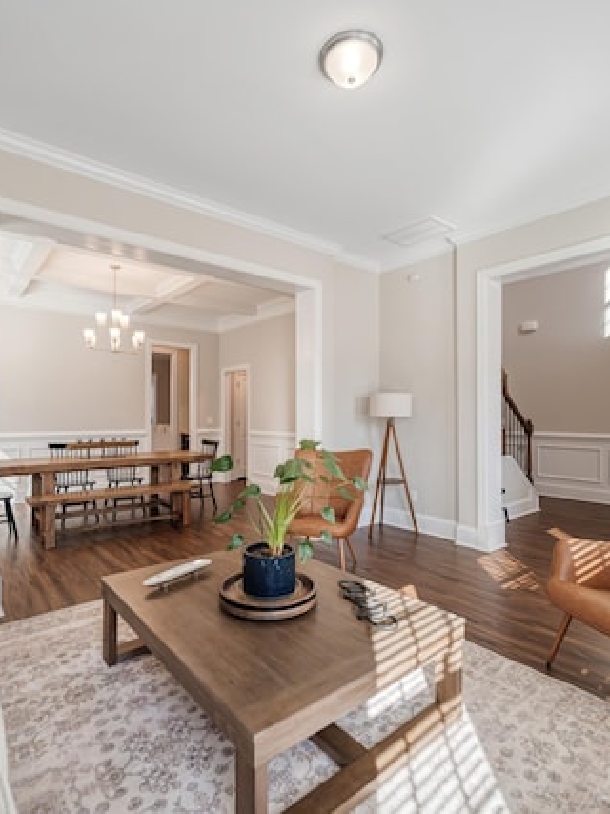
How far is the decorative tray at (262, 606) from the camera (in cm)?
169.3
